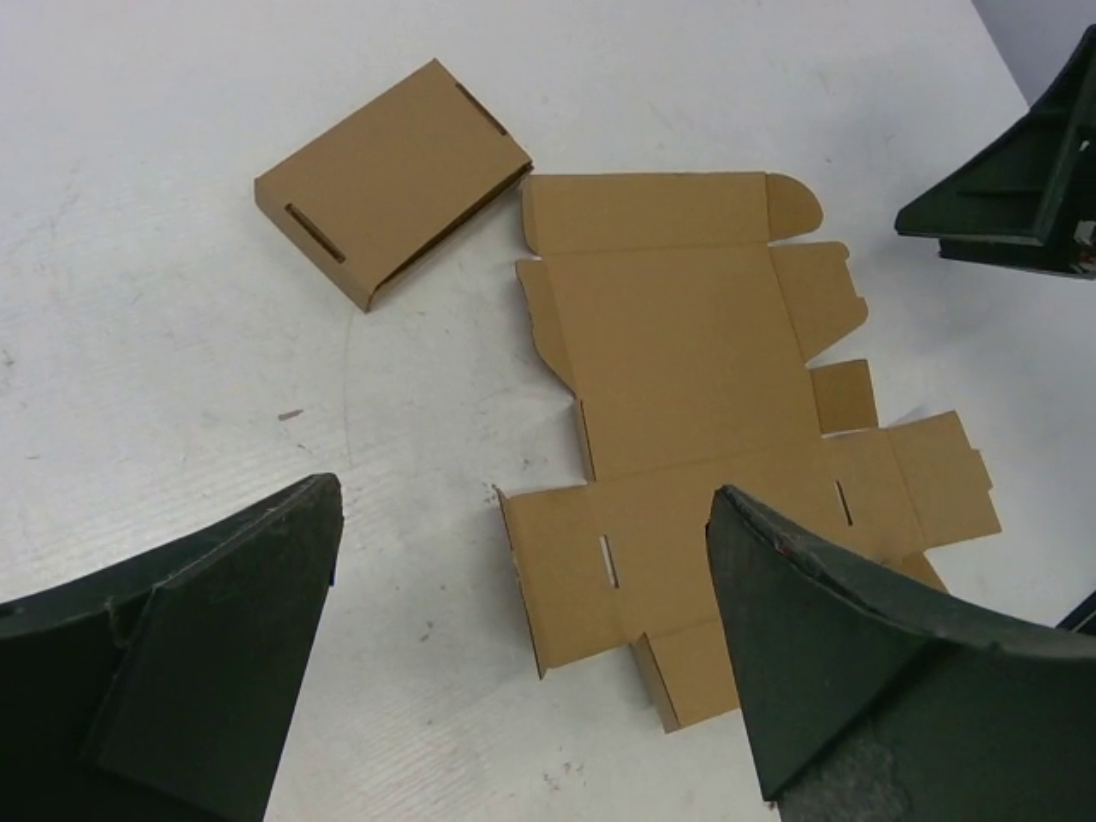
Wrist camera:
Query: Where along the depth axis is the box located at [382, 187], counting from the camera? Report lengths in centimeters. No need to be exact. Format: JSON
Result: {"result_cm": 36}
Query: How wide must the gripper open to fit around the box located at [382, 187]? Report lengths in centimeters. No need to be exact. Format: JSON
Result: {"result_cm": 8}
